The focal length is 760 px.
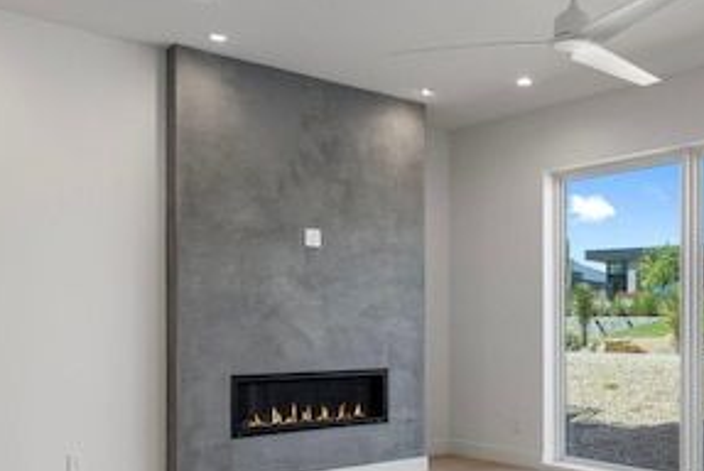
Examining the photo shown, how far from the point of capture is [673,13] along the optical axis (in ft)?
14.0

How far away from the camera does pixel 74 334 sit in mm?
4647

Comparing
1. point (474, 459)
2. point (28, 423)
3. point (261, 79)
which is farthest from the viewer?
point (474, 459)

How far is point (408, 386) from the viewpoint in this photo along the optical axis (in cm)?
585

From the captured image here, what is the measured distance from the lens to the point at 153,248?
16.4ft

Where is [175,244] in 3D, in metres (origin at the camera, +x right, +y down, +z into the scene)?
(-1.08, 0.08, 4.93)

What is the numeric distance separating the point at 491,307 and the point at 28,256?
11.8 feet

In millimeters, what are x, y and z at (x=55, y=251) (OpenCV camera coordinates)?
(-1707, 120, 4642)

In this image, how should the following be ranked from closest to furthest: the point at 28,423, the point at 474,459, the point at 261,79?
the point at 28,423, the point at 261,79, the point at 474,459

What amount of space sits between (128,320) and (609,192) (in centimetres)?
364

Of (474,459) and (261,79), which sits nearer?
(261,79)

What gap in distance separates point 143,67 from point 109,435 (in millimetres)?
2303

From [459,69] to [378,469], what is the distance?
2928 millimetres

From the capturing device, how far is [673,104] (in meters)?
5.24

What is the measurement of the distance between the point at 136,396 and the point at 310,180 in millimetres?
1883

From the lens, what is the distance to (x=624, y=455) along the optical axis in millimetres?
5486

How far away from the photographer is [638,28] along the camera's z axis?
4478mm

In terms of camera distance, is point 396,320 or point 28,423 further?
point 396,320

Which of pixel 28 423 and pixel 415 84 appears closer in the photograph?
pixel 28 423

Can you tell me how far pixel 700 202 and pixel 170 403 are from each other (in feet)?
12.6

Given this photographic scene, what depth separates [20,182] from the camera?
458 centimetres

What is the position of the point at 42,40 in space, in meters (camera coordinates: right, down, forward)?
(-1.75, -1.08, 4.76)

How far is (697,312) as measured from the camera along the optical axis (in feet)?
16.8
